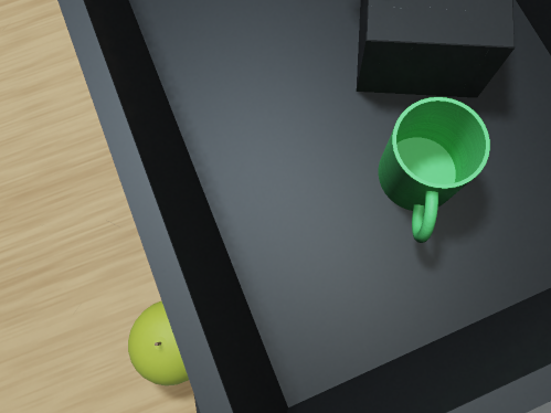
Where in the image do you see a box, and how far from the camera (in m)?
(438,20), 0.395 m

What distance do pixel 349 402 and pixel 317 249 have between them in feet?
0.500

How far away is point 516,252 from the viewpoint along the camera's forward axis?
44.5cm

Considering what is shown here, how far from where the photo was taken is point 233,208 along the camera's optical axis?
0.474m

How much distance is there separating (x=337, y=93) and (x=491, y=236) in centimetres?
20.1

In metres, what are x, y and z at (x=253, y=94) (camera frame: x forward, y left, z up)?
(0.497, 0.022, 0.113)

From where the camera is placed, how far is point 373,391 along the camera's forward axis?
0.339 m

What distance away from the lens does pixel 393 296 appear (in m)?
0.446

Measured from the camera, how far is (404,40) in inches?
15.48

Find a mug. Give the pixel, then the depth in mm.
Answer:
[434, 156], 466 mm

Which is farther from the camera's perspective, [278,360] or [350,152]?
[350,152]

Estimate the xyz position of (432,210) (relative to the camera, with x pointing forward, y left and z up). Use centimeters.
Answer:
(38.1, -12.2, -0.3)

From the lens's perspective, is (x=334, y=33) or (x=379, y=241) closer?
(x=379, y=241)

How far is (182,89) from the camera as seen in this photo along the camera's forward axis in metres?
0.504

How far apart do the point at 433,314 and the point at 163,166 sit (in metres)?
0.272

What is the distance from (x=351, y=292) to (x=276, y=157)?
0.146 m

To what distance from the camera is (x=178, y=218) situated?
29.4cm

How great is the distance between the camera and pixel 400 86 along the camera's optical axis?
470 mm
